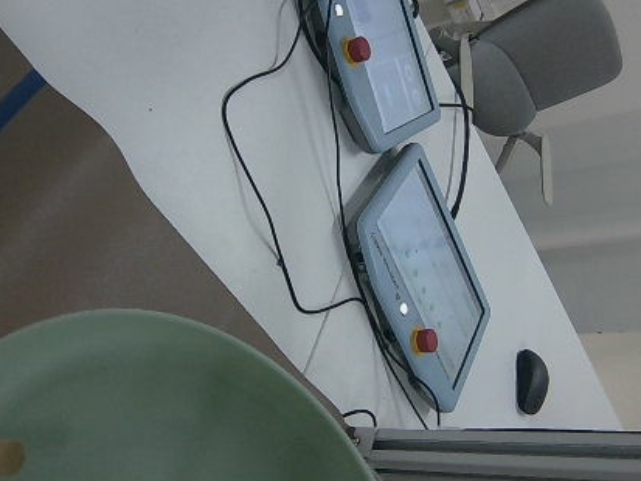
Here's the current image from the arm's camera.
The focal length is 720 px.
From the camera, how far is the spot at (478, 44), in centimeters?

164.5 centimeters

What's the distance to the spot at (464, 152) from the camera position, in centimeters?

112.5 centimeters

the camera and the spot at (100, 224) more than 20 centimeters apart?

Yes

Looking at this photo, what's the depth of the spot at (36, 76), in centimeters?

40.1 centimeters

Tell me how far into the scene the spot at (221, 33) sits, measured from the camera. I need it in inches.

27.2 inches

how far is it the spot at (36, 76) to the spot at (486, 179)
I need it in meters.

0.907 meters

